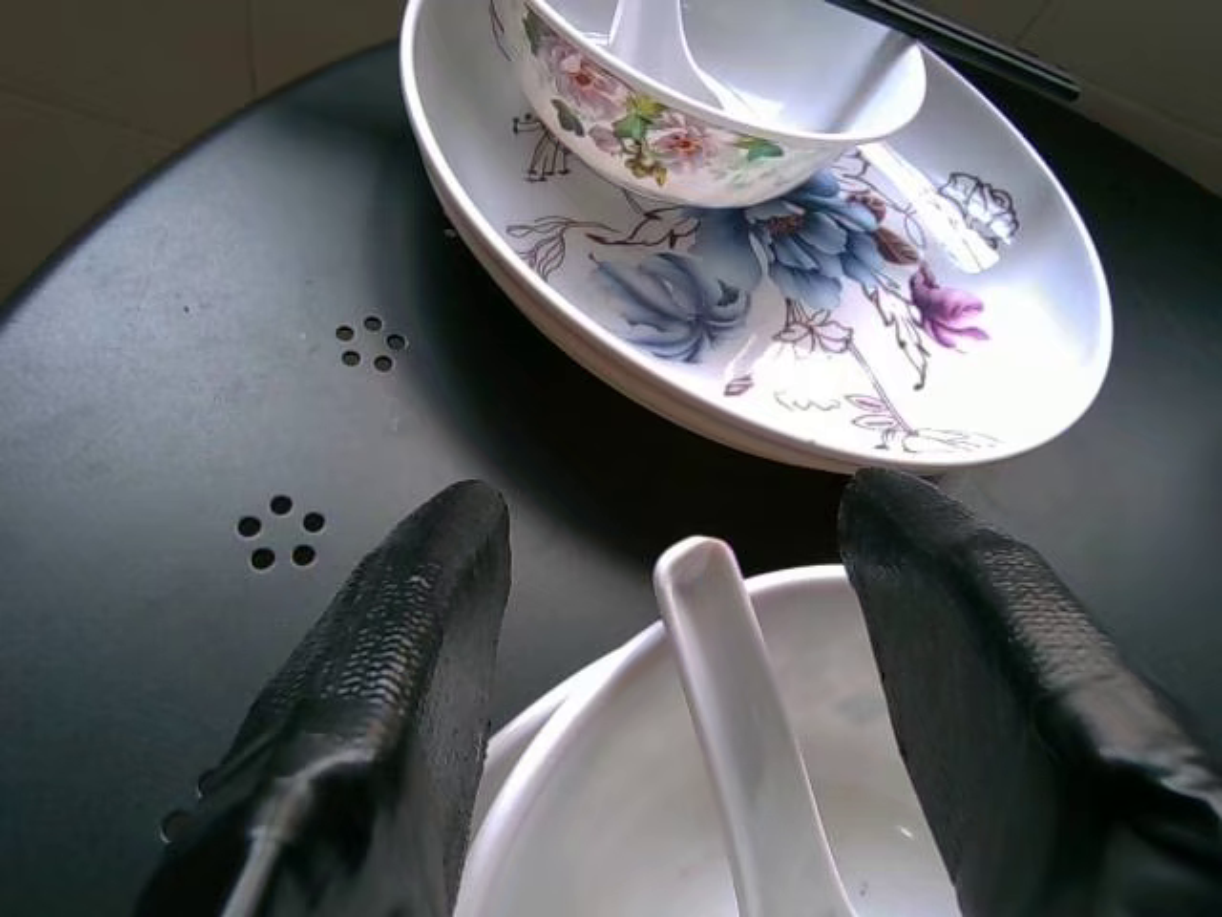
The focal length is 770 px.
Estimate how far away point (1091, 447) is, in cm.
25.2
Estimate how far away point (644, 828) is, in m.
0.12
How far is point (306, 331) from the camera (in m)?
0.18
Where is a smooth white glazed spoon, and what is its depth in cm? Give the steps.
Pixel: (736, 747)
Endpoints: (703, 750), (788, 722)
Apparent size = sqrt((788 - 703)^2 + (750 - 722)^2) = 89 px
Physical size: about 1.3 cm
Distance = focal length * physical size / apparent size = 770 * 1.3 / 89 = 11.2 cm
